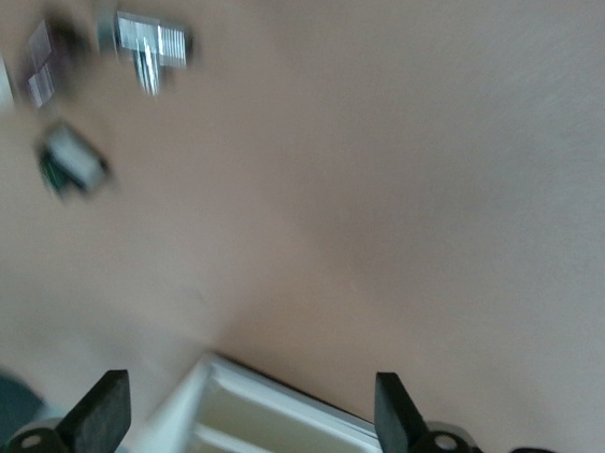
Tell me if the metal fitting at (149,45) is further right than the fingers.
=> no
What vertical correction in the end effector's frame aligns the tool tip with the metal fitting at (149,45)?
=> 17.5 cm up
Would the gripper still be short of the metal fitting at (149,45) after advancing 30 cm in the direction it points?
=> no
